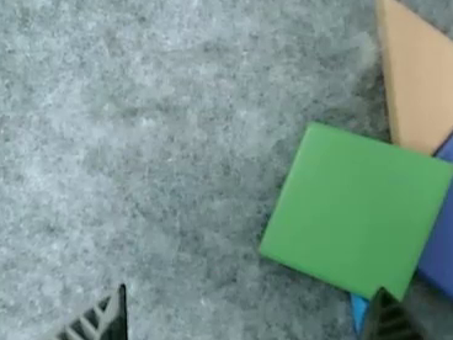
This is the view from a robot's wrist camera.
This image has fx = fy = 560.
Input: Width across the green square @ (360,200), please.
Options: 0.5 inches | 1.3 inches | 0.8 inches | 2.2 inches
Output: 1.3 inches
